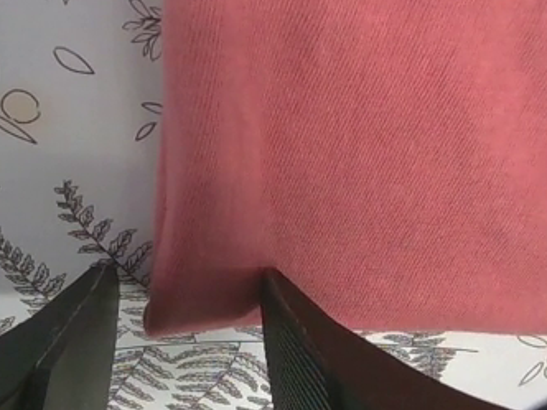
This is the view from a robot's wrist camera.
camera depth of the surface at 37,272	14.2 centimeters
farther from lens, the surface at 439,371 or the surface at 401,0	the surface at 439,371
camera range to the surface at 323,71	11.6 centimeters
distance camera to the surface at 290,234	13.7 centimeters
the surface at 254,343 range from camera	16.7 centimeters
